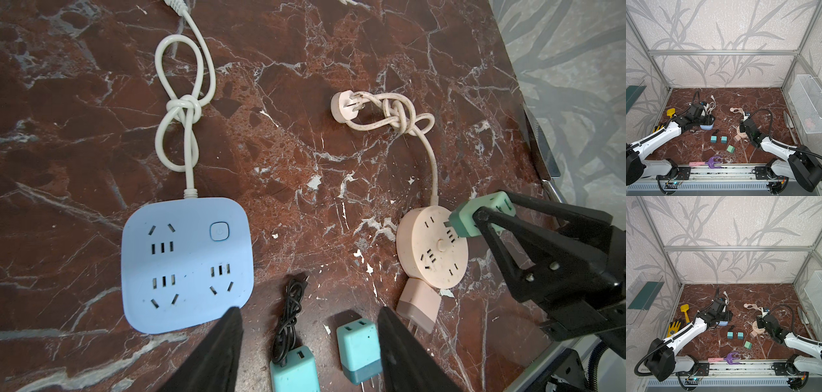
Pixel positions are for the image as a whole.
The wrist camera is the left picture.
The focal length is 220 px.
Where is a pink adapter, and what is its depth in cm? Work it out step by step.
Location: (418, 303)
Edges: (413, 321), (428, 285)
Apparent span = sqrt((428 - 413)**2 + (321 - 285)**2) = 39 px
True span ~ 4.5 cm
Depth = focal length * true span / apparent span = 220 * 4.5 / 39 = 25.4 cm
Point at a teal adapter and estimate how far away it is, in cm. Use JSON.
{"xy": [294, 370], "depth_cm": 19.9}
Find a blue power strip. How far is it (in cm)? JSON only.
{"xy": [186, 265], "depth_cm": 18.3}
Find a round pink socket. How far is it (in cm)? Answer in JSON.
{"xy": [433, 250], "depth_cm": 28.3}
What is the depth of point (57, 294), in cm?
17.5
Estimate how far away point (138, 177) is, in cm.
20.8
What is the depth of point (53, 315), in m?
0.17
